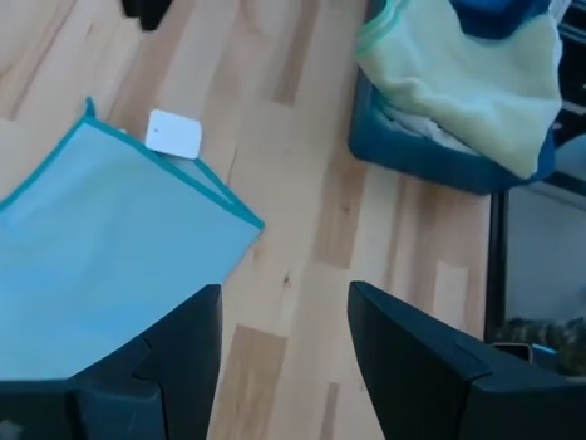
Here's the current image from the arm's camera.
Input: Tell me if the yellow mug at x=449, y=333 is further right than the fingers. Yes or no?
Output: Can't see any yellow mug.
